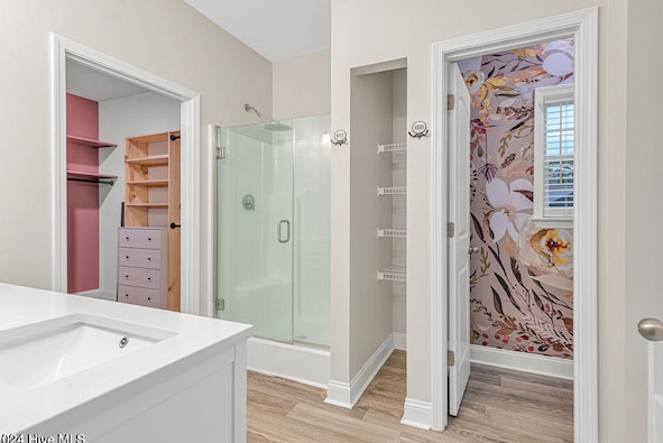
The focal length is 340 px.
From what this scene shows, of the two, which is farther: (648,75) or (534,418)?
(534,418)

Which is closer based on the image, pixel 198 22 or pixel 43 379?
pixel 43 379

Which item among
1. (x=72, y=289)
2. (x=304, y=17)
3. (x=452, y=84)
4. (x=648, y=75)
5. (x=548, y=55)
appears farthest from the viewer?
(x=72, y=289)

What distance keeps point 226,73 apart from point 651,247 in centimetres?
300

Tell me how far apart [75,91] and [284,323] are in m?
3.86

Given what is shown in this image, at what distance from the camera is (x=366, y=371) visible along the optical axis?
2.29 meters

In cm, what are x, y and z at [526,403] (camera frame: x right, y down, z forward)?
(118, 110, 203)

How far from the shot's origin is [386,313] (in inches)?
111

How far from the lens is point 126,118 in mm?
4304

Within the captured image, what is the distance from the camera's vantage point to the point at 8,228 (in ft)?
5.44

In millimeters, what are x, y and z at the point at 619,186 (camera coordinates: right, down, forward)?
(1119, -134, 1290)

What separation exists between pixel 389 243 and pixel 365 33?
158cm

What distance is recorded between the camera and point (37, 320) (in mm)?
975

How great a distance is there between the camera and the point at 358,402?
6.83ft

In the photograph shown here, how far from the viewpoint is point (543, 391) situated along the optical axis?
2154 millimetres

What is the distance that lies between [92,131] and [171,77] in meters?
2.75

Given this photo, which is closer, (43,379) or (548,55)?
(43,379)

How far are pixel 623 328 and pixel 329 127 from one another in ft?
6.33

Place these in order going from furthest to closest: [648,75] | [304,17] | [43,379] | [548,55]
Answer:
[304,17] → [548,55] → [648,75] → [43,379]

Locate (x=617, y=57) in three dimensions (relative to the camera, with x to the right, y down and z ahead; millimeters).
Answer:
(1124, -643, 1305)

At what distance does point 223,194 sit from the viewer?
2.80m

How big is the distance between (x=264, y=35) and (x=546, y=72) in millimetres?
2267

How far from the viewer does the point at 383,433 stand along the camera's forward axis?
1.77 metres
